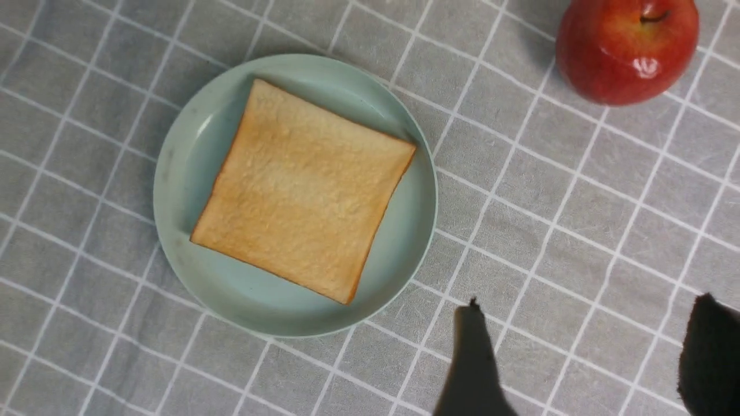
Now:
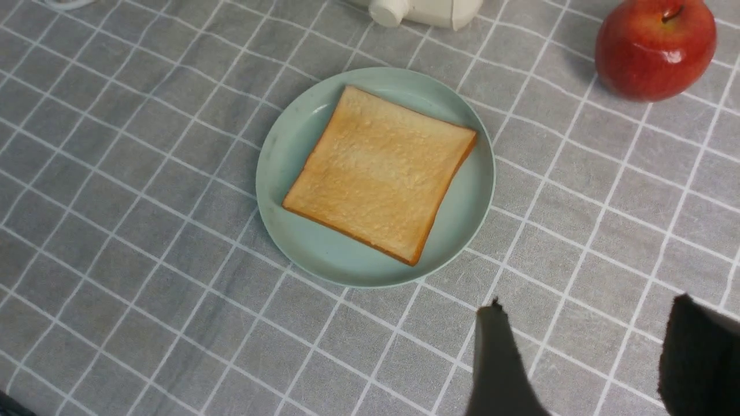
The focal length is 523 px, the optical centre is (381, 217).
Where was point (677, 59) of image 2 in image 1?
[651, 74]
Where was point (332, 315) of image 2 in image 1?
[262, 357]
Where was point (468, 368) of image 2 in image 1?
[408, 406]
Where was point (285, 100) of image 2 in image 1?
[178, 92]
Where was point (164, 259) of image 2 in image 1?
[60, 301]
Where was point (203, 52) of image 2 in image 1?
[59, 20]
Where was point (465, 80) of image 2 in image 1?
[402, 66]
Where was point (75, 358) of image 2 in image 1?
out of view
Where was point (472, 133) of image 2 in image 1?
[410, 147]
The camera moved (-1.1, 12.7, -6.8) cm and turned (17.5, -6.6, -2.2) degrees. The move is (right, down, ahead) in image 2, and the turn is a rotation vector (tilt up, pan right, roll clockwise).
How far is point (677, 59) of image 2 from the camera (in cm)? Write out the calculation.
Same point in image 1: (651, 74)
Lens distortion: small
Without the rotation = (651, 74) rotated by (-17.5, 6.6, 2.2) degrees = (724, 245)
Shift in y = 245 − 59 = 186 px
Pixels from centre = 245 − 217 = 28 px
Depth = (focal length × move down − pixels from centre × move ahead) / shift = (523 × 12.7 − 28 × (-6.8)) / 186 = (6642.1 − (-190.4)) / 186 = 6832.5 / 186 = 36.7 cm
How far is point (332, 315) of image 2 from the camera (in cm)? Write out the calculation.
Same point in image 1: (262, 357)
Lens distortion: small
Without the rotation = (262, 357) rotated by (-17.5, 6.6, 2.2) degrees = (303, 540)
Shift in y = 540 − 315 = 225 px
Pixels from centre = 540 − 217 = 323 px
Depth = (focal length × move down − pixels from centre × move ahead) / shift = (523 × 12.7 − 323 × (-6.8)) / 225 = (6642.1 − (-2196.4)) / 225 = 8838.5 / 225 = 39.3 cm
